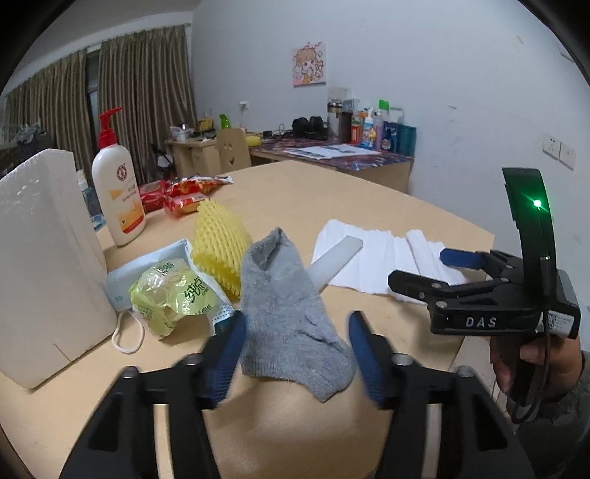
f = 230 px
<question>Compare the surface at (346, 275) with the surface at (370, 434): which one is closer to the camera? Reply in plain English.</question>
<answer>The surface at (370, 434) is nearer.</answer>
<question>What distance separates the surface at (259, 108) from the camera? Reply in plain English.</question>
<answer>The depth is 160.1 centimeters.</answer>
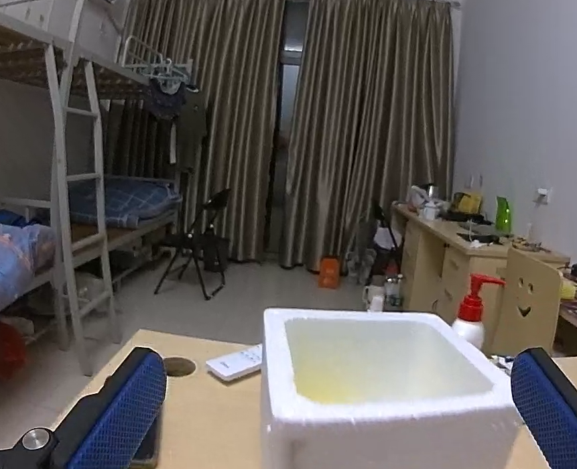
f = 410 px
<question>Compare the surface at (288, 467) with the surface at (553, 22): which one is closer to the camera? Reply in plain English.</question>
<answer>The surface at (288, 467) is nearer.</answer>
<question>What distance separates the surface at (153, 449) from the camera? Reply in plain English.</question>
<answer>The depth is 36.2 centimeters.</answer>
